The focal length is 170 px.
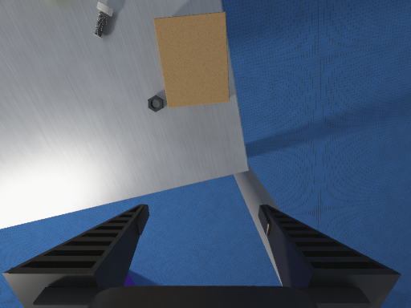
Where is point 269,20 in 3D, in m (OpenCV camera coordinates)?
(0.305, -0.639, 0.823)

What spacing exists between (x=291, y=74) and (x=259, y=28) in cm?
27.7

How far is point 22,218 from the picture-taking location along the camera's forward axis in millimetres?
303

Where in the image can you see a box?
(193,58)

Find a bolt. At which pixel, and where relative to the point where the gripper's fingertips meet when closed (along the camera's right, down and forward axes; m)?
(102,18), offset (-0.119, -0.196, 0.081)

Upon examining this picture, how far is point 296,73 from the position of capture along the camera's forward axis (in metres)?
0.912

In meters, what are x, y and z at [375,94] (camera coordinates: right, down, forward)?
(0.962, -0.337, 0.971)

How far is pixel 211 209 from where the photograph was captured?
1191mm

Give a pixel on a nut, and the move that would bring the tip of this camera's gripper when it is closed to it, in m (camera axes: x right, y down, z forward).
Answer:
(151, 105), offset (-0.074, -0.107, 0.120)

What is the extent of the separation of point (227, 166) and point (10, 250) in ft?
6.034

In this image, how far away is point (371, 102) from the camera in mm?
986

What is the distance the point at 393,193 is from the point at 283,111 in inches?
41.57

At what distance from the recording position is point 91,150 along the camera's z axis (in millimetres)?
267

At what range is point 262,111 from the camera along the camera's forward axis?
973 millimetres

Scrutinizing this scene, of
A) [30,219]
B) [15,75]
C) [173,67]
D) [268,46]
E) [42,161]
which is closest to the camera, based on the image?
[173,67]

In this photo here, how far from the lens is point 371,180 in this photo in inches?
46.26

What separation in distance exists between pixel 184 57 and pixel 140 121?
4.38 inches

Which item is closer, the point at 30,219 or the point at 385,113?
the point at 30,219

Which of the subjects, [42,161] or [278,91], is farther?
[278,91]

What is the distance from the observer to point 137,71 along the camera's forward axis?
23.2 cm
